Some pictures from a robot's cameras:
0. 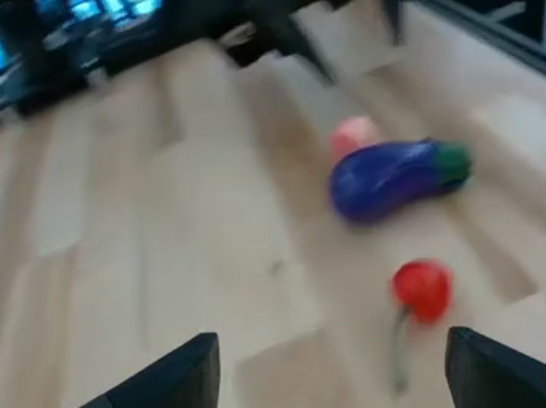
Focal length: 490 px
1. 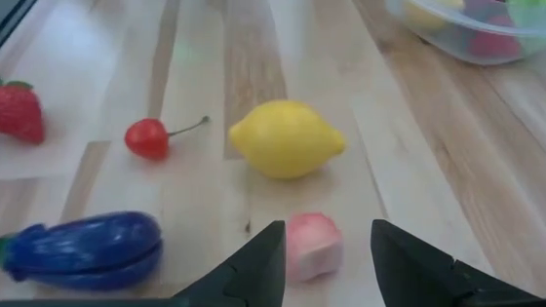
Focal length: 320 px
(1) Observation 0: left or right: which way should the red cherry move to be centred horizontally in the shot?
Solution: left
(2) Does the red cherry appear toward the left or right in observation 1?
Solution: left
